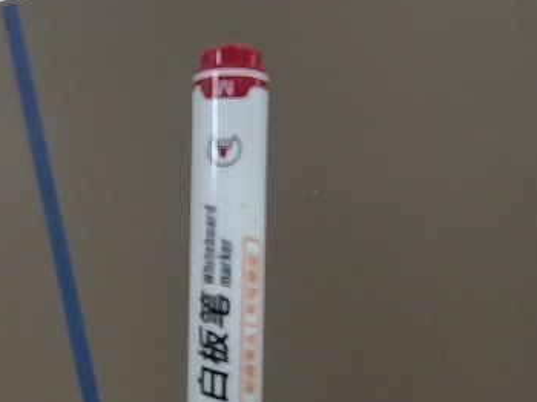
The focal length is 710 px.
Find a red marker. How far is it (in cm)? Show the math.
Pixel: (230, 100)
Edge pixels: (190, 325), (263, 326)
Apparent size = √((263 - 190)² + (326 - 325)²) = 73 px
Actual size ≈ 1.3 cm
Depth = focal length · actual size / apparent size = 710 · 1.3 / 73 = 12.6 cm
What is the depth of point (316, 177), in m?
0.399
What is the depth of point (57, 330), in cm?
41.7
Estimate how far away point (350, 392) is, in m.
0.390
